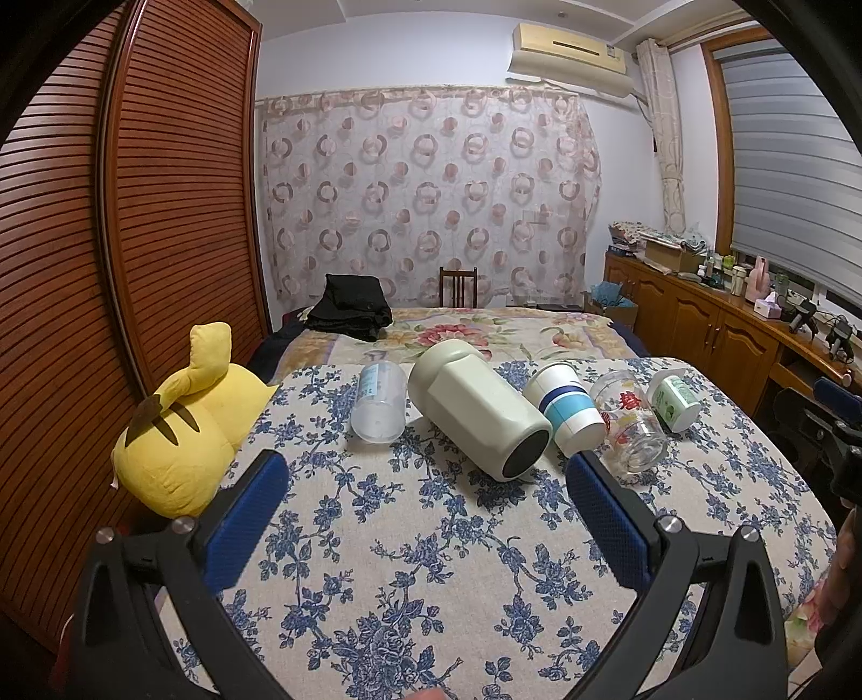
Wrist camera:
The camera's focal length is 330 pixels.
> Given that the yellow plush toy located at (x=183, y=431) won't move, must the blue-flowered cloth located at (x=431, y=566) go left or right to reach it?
Left
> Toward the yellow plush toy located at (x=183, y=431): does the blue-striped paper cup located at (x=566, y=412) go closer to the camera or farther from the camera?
Farther
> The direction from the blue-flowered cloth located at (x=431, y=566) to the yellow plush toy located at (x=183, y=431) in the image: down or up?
Up
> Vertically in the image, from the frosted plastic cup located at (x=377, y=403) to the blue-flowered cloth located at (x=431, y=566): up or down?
Down
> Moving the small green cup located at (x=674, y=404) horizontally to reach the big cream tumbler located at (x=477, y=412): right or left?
Left
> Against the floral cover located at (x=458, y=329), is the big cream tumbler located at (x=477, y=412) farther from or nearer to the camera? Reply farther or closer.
Closer
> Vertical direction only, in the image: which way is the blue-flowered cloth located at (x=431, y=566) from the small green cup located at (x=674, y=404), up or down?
Down
